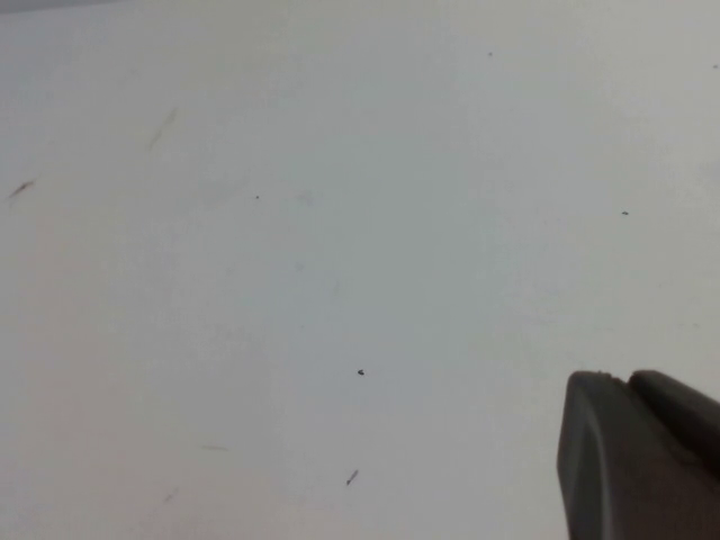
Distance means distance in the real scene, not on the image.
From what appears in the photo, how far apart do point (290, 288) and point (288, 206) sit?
0.059 meters

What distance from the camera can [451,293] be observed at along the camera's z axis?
0.321 meters

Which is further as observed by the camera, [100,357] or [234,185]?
[234,185]

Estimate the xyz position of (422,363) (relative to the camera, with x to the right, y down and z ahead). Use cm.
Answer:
(2.9, 3.4, 29.5)

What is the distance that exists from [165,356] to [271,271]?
0.066 m

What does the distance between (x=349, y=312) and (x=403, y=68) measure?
199 millimetres

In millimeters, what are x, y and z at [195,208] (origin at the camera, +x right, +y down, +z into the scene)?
(-87, -42, 371)

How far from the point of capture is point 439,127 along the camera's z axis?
1.324 feet

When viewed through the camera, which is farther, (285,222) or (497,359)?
(285,222)

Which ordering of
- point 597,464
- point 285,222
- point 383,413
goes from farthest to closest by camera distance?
point 285,222
point 383,413
point 597,464

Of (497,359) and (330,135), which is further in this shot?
(330,135)

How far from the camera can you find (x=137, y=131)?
41.7 centimetres

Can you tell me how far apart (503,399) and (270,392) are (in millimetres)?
97

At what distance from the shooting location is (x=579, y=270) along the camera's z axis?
0.327 m

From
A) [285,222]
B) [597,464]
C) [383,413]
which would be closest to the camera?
[597,464]

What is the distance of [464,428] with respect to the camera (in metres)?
0.273

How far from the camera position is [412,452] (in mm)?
267

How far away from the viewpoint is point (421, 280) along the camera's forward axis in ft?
1.074

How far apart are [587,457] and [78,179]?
0.361m

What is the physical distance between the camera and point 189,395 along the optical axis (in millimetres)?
292

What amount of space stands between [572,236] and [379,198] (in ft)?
0.331

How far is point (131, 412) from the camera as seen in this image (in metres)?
0.288

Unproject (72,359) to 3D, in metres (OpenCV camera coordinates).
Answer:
(-0.127, 0.033, 0.308)
